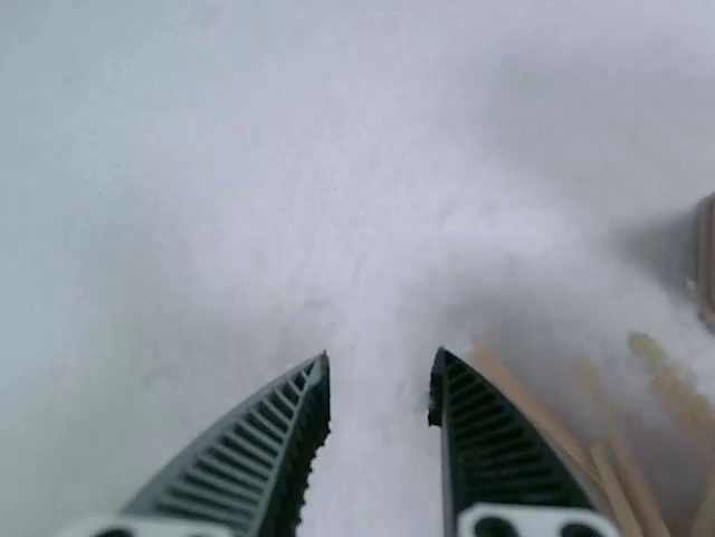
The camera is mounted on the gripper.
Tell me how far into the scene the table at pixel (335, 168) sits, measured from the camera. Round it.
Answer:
24 centimetres
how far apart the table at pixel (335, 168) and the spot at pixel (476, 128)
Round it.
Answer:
7 centimetres
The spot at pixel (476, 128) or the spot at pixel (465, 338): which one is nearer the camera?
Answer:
the spot at pixel (465, 338)
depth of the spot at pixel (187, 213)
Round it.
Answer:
23 centimetres
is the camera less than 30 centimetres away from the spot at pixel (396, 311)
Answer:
yes
